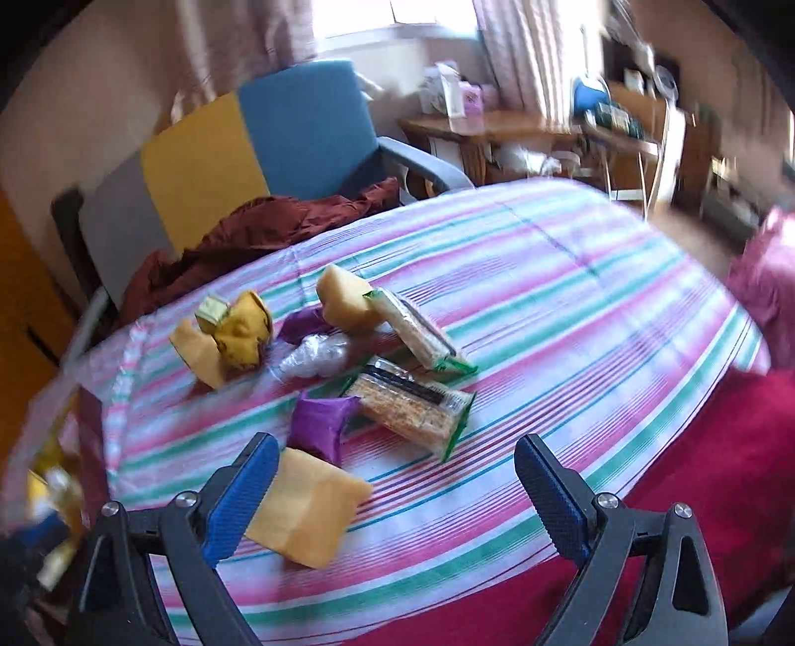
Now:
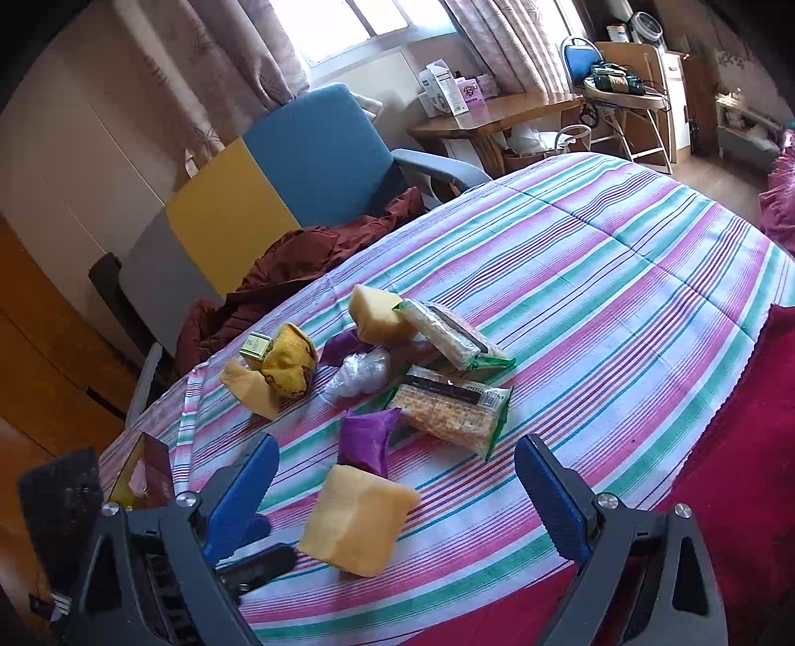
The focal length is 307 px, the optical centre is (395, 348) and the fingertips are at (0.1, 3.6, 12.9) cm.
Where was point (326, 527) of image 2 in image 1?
[278, 515]
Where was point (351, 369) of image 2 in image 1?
[311, 349]
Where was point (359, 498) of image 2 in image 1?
[315, 487]
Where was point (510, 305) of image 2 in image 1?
[478, 313]
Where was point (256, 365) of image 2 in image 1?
[209, 330]
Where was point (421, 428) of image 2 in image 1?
[377, 420]
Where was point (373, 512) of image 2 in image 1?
[327, 503]
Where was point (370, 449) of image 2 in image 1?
[325, 436]
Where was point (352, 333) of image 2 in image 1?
[315, 312]
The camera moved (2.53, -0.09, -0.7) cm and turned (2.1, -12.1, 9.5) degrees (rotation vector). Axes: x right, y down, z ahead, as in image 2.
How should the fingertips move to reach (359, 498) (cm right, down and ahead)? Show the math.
Match in image 1: (315, 487)
Lens distortion: large, but it mostly cancels out here
With the camera's turn undone = (315, 487) rotated by (-2.1, 12.1, -9.5) degrees = (405, 503)
Parallax in x = 405 - 359 = 46 px
Pixels from centre = 405 - 395 = 10 px
Depth = (focal length · move right - pixels from centre · move ahead) / parallax = (307 · 2.53 - 10 · (-0.7)) / 46 = (776.71 - (-7)) / 46 = 783.71 / 46 = 17.0 cm
Right of the camera ≈ -2.2 cm
Down from the camera ≈ 9.1 cm
From the fingertips = (right, down, depth) - fingertips = (-2.2, 9.1, 17.0) - (0.1, 3.6, 12.9) = (-2.3, 5.5, 4.1) cm
Between the fingers? no
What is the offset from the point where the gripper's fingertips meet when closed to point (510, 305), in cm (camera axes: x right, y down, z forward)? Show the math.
Match in image 1: (478, 313)
Lens distortion: too large to triangulate
Depth by eye ≈ 28.6 cm
Right of the camera ≈ 11.4 cm
Down from the camera ≈ -4.2 cm
From the fingertips = (right, down, depth) - fingertips = (11.4, -4.2, 28.6) - (0.1, 3.6, 12.9) = (11.3, -7.8, 15.7) cm
Between the fingers? no
